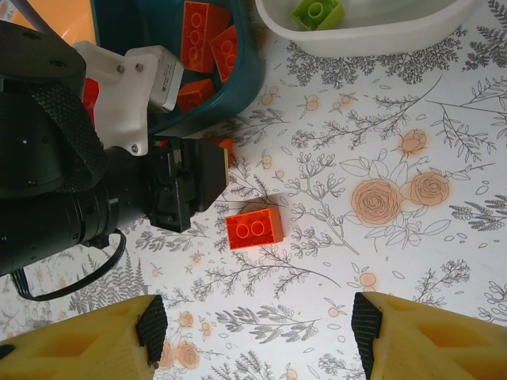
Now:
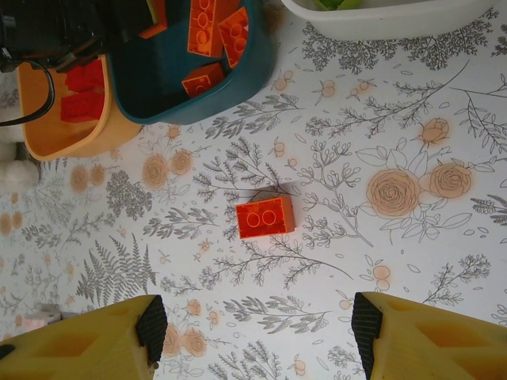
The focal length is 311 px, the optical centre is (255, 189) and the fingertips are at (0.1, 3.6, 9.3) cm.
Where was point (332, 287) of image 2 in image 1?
[321, 295]
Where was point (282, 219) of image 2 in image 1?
[270, 230]
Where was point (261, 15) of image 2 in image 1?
[249, 33]
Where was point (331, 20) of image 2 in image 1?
[312, 39]
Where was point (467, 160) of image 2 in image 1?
[445, 169]
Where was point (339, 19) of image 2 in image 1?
[320, 38]
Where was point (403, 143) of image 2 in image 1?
[384, 154]
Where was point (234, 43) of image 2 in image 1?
[225, 58]
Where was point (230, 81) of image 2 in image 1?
[220, 96]
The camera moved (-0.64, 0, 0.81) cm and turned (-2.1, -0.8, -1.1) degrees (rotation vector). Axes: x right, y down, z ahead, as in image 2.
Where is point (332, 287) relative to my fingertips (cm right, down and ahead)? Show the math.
In image 1: (321, 295)
Lens distortion: small
Without the rotation = (321, 295) rotated by (2.1, 0.8, 1.1) degrees = (323, 284)
Parallax in x = 323 - 332 = -9 px, too small to triangulate
Depth by eye ~ 26.9 cm
Right of the camera = (x - centre x) * depth / focal length = (332 - 255) * 26.9 / 311 = 6.7 cm
Down from the camera = (y - centre y) * depth / focal length = (287 - 189) * 26.9 / 311 = 8.5 cm
From the fingertips = (right, down, depth) - fingertips = (6.7, 8.5, 26.9) - (0.1, 3.6, 9.3) = (6.6, 4.9, 17.6) cm
Between the fingers? no
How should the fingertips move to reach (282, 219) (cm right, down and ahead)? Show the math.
In image 1: (270, 230)
Lens distortion: small
Without the rotation = (270, 230) rotated by (2.1, 0.8, 1.1) degrees = (274, 219)
Parallax in x = 274 - 282 = -8 px, too small to triangulate
Depth by eye ~ 26.9 cm
Right of the camera = (x - centre x) * depth / focal length = (282 - 255) * 26.9 / 311 = 2.3 cm
Down from the camera = (y - centre y) * depth / focal length = (219 - 189) * 26.9 / 311 = 2.6 cm
From the fingertips = (right, down, depth) - fingertips = (2.3, 2.6, 26.9) - (0.1, 3.6, 9.3) = (2.2, -1.0, 17.6) cm
Between the fingers? no
